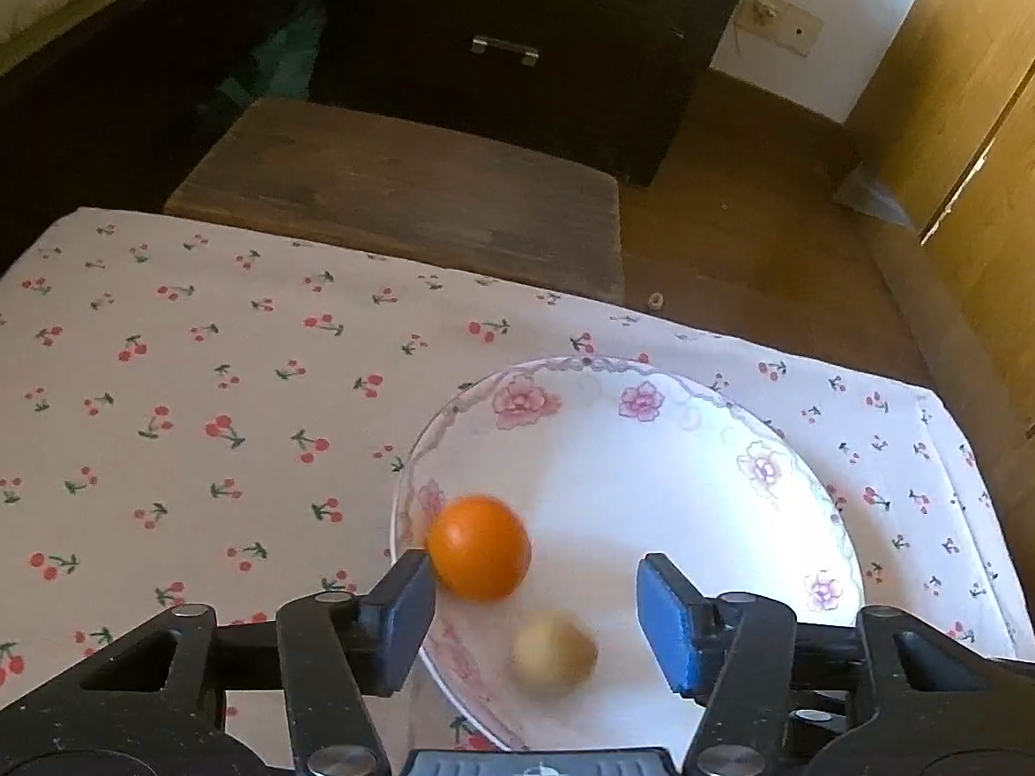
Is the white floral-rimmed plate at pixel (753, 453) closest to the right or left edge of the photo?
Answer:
Right.
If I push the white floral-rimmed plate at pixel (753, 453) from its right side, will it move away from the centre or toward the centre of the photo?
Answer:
Toward the centre.
